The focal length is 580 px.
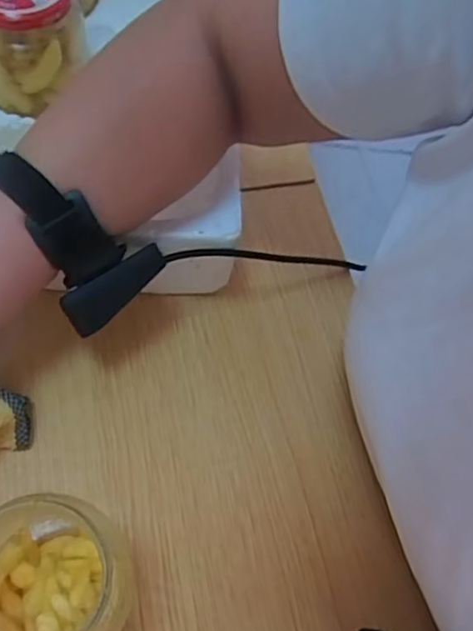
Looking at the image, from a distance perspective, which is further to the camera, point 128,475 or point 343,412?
point 343,412

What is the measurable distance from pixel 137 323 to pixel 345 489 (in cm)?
18.8

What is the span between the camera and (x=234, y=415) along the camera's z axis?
40.8cm

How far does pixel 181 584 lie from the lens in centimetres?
34.6

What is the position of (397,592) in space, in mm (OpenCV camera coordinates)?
(99, 174, 361)

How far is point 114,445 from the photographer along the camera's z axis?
0.384 metres

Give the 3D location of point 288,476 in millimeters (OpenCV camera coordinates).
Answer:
(34, 111, 393)

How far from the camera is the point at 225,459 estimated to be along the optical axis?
1.287 feet

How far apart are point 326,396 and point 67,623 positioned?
0.232 metres

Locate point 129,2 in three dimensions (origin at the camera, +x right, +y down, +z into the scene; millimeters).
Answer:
(-95, -265, 516)

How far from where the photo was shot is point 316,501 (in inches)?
15.18

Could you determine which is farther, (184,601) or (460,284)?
(184,601)

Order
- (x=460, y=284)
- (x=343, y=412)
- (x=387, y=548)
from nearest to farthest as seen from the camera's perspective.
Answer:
(x=460, y=284)
(x=387, y=548)
(x=343, y=412)

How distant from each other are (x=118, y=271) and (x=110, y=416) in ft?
0.349

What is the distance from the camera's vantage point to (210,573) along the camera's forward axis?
353mm

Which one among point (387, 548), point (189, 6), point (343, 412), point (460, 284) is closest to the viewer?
point (460, 284)

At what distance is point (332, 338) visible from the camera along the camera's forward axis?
0.444 metres

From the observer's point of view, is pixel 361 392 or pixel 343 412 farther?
pixel 343 412

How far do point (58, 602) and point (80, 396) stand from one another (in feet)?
0.484

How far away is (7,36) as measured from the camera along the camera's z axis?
1.265 feet

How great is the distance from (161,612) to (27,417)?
0.500ft

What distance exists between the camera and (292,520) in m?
0.378

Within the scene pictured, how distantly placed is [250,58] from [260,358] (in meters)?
0.198
